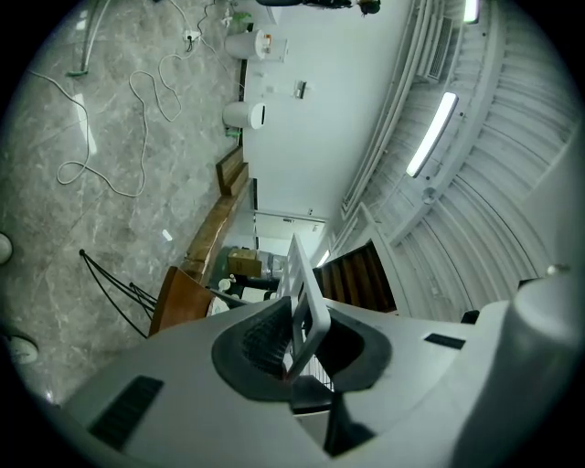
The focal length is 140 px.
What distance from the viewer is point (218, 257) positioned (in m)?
1.62

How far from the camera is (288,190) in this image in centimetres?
318.2

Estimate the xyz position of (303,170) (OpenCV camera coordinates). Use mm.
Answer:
(199, -1341, 2800)

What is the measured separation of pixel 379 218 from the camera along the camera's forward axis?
8.097ft

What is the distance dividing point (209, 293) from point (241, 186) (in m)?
2.38

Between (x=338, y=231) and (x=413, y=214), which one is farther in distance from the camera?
(x=338, y=231)

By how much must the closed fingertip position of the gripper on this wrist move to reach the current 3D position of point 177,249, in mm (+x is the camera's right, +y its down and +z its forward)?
(-1199, 119, 1053)

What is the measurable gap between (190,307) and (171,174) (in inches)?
46.69

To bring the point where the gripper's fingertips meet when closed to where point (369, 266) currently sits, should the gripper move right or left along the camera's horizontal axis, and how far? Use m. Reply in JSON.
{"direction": "right", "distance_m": 1.380}

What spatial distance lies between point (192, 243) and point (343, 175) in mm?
3061

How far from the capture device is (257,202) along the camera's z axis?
343.7 centimetres

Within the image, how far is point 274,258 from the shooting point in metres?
2.59

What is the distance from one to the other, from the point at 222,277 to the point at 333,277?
2119mm

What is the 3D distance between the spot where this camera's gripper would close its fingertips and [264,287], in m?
2.55

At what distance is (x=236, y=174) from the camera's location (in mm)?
2229

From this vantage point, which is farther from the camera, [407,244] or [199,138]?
[407,244]

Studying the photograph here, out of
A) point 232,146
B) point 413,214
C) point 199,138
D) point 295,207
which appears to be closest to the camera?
point 199,138

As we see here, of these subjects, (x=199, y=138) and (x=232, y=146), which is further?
(x=232, y=146)

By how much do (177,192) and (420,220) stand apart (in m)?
2.96

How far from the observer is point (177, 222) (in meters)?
1.12

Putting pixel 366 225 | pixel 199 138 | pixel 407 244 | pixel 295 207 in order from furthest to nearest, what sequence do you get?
1. pixel 295 207
2. pixel 366 225
3. pixel 407 244
4. pixel 199 138

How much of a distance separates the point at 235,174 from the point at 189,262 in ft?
5.52

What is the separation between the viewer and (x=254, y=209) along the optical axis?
3.62m

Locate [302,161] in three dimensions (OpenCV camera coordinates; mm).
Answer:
(154, -1476, 2649)

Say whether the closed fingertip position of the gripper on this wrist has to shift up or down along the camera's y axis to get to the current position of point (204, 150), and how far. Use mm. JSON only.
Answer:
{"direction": "up", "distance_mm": 1028}

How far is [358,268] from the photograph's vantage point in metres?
2.50

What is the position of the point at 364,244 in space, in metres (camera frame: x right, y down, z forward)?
(1.381, 0.227, 2.571)
